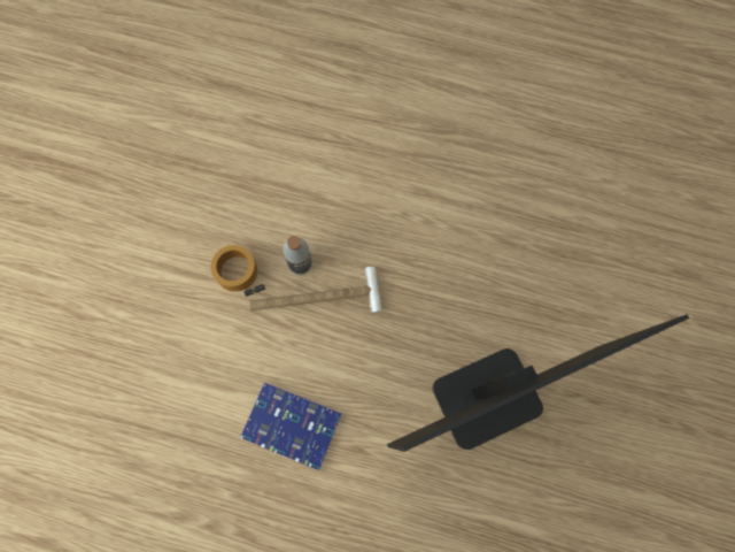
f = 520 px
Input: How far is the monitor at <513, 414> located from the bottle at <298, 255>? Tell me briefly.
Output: About 0.61m.
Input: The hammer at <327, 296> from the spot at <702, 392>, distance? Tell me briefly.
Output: It comes to 0.91m.
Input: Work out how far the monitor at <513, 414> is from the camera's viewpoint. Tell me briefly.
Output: The camera is 1.19m from the monitor at <513, 414>.
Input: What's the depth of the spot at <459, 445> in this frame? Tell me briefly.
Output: It's about 1.16m away.
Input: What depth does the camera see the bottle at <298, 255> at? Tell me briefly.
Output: The depth is 1.16m.
